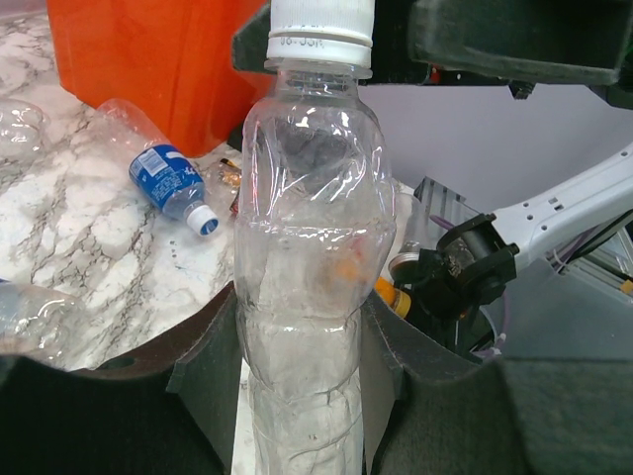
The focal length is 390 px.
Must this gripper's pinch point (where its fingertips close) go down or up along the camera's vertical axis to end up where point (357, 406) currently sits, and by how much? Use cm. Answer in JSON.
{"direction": "down", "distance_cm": 3.8}

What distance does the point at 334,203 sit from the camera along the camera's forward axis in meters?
0.107

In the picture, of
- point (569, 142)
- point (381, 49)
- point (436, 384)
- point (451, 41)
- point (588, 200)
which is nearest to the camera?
point (436, 384)

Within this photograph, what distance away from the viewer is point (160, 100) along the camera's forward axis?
1.612ft

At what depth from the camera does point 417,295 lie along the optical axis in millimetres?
501

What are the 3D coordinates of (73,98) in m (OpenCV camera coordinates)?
(-0.347, -0.203, 0.540)

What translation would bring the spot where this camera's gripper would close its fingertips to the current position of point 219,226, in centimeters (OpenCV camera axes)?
(-12.1, -3.9, 34.2)

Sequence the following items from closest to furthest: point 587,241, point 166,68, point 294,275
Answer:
point 294,275
point 166,68
point 587,241

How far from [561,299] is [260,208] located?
2.411 ft

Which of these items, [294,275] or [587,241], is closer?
[294,275]

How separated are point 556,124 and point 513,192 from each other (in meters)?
0.142

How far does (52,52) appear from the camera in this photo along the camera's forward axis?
0.588m

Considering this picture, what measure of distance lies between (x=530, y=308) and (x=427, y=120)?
0.364 m

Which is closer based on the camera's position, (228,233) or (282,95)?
(282,95)

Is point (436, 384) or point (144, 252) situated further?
point (144, 252)

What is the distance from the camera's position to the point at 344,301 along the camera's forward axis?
0.116 metres

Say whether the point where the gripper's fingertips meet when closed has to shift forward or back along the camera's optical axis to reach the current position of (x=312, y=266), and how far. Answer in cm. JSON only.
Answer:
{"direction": "back", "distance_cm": 4.0}

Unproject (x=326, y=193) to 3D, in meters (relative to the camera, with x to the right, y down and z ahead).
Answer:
(0.002, -0.013, 0.107)

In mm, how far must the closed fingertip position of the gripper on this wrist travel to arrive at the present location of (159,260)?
325

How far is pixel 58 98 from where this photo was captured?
530 mm

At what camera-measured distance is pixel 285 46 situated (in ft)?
0.338

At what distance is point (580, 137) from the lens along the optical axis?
628 millimetres

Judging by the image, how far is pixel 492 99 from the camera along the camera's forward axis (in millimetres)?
634

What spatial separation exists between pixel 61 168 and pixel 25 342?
22.4 cm

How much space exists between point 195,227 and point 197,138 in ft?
0.537

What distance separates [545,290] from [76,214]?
0.727 meters

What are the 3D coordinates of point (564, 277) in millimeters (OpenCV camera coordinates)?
(467, 67, 734)
